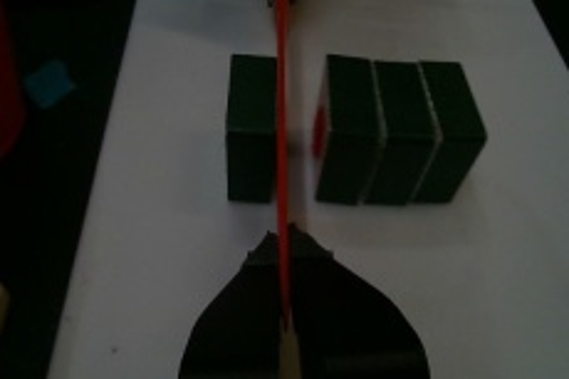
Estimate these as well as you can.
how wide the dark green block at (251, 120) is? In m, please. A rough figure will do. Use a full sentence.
Side to side, the width of the dark green block at (251, 120) is about 0.02 m.
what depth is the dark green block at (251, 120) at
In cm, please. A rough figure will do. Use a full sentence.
The camera sees the dark green block at (251, 120) at a depth of 14 cm.
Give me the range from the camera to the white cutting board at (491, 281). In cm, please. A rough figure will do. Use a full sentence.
The camera is separated from the white cutting board at (491, 281) by 16 cm.
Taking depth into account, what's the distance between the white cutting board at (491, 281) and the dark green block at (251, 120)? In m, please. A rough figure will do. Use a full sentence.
From the white cutting board at (491, 281) to the dark green block at (251, 120) it is 0.11 m.
